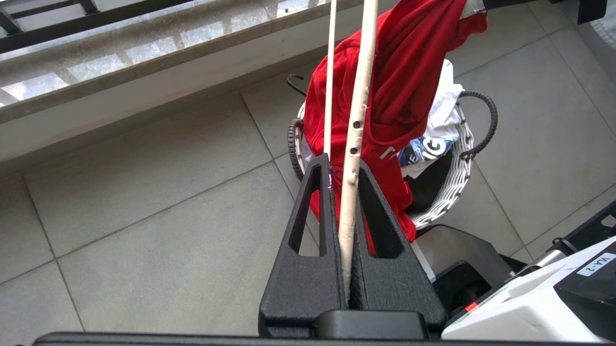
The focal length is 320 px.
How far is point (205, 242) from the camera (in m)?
0.846
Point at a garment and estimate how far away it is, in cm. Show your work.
Position in the image: (426, 148)
Endpoints: (412, 178), (458, 84)
Size in pixels = √((458 − 412)² + (178 − 84)²) = 105 px
Actual size ≈ 21.8 cm
Depth = focal length × actual size / size in pixels = 320 × 21.8 / 105 = 66.4 cm
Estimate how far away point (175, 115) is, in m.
0.897
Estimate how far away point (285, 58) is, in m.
0.906
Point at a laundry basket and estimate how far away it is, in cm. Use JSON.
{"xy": [463, 149], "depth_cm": 66.5}
